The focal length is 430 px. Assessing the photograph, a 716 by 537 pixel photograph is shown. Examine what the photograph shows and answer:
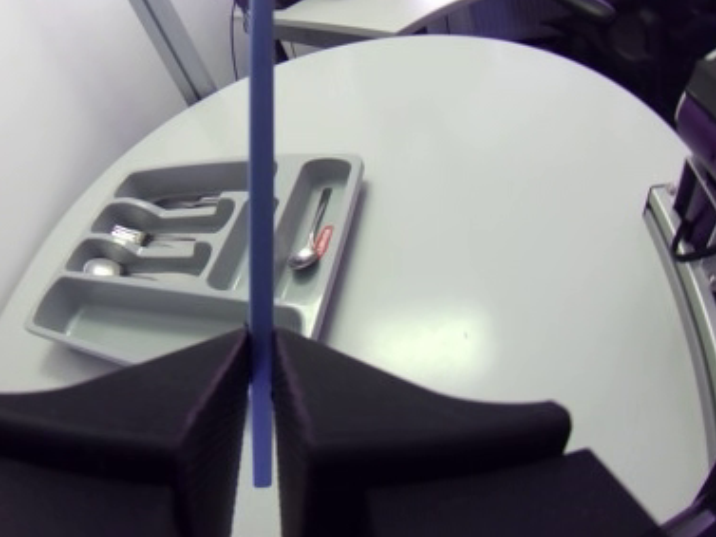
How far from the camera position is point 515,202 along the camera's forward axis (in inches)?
16.18

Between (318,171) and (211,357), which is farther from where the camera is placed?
(318,171)

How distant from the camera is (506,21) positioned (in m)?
1.359

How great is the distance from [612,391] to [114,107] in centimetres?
104.3

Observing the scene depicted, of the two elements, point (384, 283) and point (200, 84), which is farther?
point (200, 84)

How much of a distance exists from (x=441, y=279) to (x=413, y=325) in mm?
51

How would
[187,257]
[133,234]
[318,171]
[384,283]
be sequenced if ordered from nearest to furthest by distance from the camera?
[384,283], [187,257], [318,171], [133,234]

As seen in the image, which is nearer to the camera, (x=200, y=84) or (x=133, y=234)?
(x=133, y=234)

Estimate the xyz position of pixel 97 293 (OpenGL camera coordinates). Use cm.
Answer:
(-30.3, -3.6, -44.1)

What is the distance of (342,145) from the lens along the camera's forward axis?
0.545 meters

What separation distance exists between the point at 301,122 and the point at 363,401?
609 millimetres

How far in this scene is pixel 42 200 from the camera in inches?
25.10

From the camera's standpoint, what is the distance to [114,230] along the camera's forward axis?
52.6 centimetres

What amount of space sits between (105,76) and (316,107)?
56.9cm

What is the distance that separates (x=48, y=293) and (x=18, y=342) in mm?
137

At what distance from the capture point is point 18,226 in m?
0.580

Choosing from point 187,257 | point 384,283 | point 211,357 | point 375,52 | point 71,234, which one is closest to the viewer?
point 211,357

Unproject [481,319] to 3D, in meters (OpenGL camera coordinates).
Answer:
(0.103, -0.043, -0.346)

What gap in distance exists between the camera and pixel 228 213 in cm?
47.9

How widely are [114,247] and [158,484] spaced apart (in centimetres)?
52.5

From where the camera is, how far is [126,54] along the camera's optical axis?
2.831ft

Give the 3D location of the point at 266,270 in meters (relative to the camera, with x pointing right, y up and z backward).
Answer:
(-0.020, -0.001, -0.094)

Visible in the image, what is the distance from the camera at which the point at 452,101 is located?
1.787 feet
